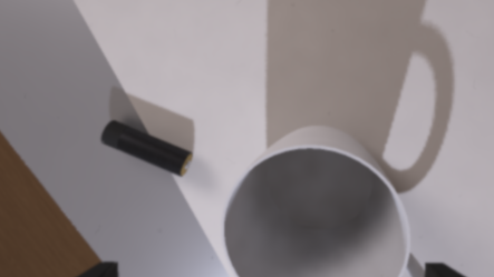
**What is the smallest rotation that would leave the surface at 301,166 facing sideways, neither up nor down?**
90°

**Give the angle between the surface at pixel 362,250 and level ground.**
86°

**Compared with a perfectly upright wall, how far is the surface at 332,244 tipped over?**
6°

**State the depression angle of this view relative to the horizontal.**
73°

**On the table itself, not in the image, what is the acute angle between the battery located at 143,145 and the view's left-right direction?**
20°

